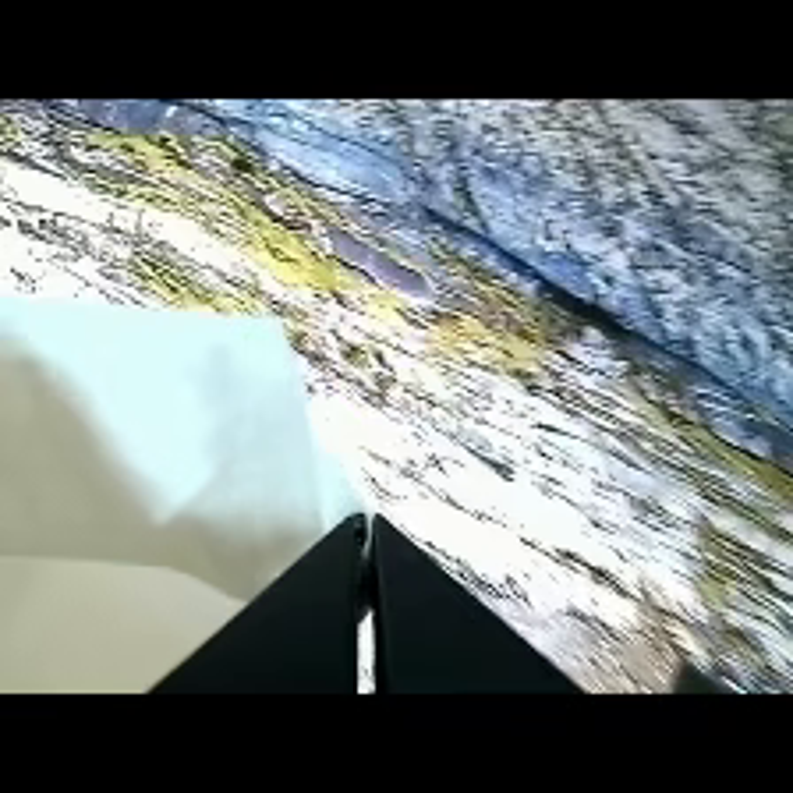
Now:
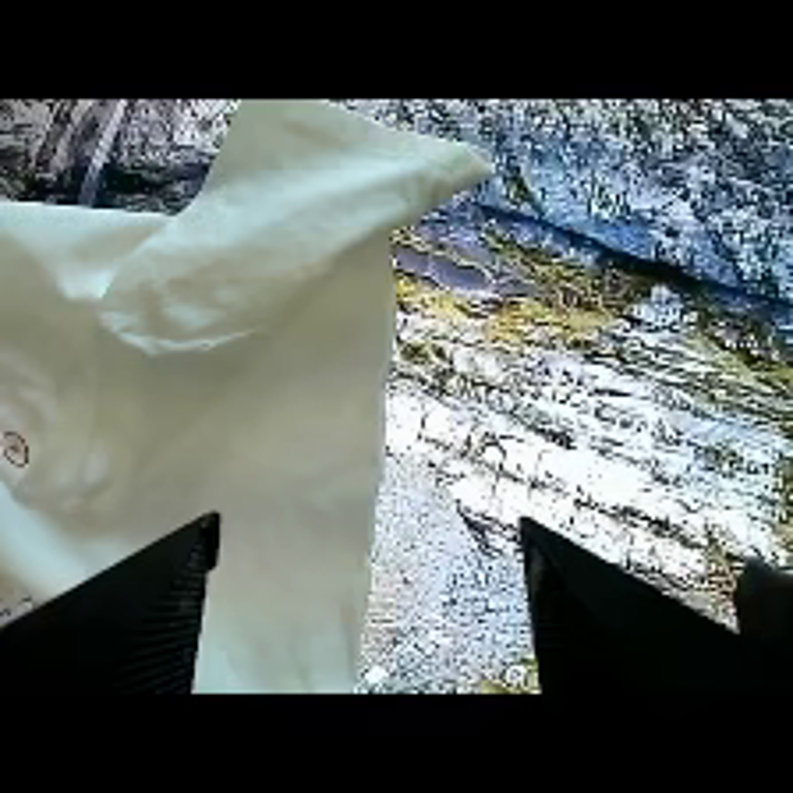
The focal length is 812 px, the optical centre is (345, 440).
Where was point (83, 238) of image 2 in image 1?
out of view
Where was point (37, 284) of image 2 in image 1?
out of view
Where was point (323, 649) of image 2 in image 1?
hidden
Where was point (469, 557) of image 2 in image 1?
hidden
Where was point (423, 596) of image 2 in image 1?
hidden
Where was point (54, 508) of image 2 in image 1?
out of view
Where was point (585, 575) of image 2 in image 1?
on the gripper
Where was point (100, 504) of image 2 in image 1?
out of view
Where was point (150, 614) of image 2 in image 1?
on the gripper
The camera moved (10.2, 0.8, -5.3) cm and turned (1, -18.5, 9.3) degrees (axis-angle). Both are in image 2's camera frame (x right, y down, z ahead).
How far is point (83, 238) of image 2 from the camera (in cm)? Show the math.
Same point in image 1: out of view, so can't triangulate
Depth ≈ 54.9 cm
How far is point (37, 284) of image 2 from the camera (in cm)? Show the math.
Same point in image 1: out of view, so can't triangulate
Depth ≈ 55.7 cm
